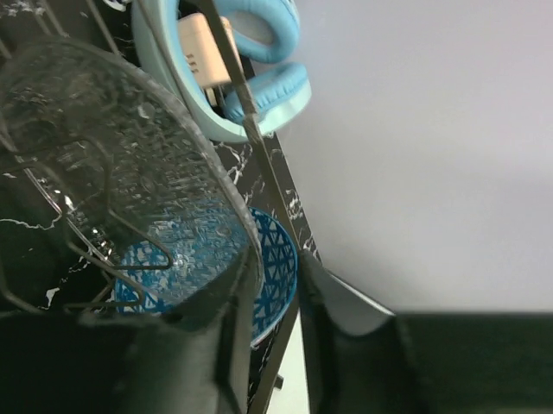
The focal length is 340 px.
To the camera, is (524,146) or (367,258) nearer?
(524,146)

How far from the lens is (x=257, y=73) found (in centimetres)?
45.0

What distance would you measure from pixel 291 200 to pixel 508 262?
0.353 metres

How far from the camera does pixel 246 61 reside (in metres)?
0.431

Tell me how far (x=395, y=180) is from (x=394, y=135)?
2.86 inches

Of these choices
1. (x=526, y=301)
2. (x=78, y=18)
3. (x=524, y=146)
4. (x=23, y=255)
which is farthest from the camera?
(x=526, y=301)

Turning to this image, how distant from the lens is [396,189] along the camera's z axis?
0.517 metres

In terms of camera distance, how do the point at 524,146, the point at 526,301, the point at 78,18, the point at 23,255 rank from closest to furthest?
1. the point at 23,255
2. the point at 78,18
3. the point at 524,146
4. the point at 526,301

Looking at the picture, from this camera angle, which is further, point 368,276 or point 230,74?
point 368,276

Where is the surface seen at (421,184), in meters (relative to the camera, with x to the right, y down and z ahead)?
(0.208, -0.039, 0.498)

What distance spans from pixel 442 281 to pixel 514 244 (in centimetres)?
13.3

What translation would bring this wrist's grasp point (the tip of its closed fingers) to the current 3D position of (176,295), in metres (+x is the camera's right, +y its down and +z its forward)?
(-0.064, 0.035, 0.067)

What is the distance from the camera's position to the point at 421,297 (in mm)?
629

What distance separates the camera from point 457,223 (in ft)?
1.689

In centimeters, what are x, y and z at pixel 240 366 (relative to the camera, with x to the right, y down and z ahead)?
(-1.1, 4.4, 9.5)

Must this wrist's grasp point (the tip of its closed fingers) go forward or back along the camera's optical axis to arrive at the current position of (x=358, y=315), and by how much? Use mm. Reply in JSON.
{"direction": "back", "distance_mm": 73}

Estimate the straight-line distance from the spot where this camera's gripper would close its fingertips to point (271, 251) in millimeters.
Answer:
82

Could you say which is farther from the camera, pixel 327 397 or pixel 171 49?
pixel 171 49

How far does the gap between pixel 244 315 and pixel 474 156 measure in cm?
45.0

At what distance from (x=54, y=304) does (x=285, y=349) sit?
29.7cm

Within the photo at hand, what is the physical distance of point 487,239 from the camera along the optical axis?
1.676ft

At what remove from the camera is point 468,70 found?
15.49 inches

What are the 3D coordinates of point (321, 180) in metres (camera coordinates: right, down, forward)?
(0.069, -0.049, 0.557)

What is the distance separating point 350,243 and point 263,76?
35.1 centimetres

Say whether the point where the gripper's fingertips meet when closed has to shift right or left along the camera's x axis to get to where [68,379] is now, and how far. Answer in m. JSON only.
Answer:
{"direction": "left", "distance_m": 0.017}

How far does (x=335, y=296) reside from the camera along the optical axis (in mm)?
90

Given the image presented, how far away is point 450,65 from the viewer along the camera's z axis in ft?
1.302
